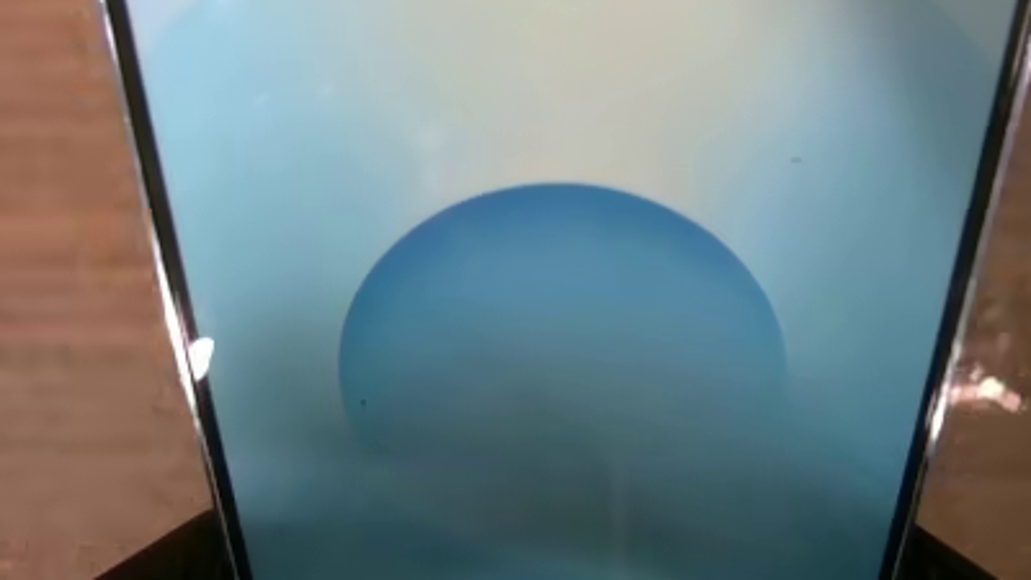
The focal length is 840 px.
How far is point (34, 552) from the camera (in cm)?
9.7
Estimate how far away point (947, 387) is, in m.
0.081
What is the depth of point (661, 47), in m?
0.065
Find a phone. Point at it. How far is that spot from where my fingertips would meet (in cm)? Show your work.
Where the fingertips would meet: at (558, 558), depth ≈ 9.5 cm
Phone: at (573, 78), depth ≈ 6.7 cm
Ahead = object depth − fingertip depth = 6.7 − 9.5 = -2.8 cm
Right of the fingertips ≈ 0.2 cm
Down from the fingertips ≈ -4.8 cm
Distance = √(ahead² + right² + down²) = √((-2.8)² + 0.2² + (-4.8)²) = 5.6 cm
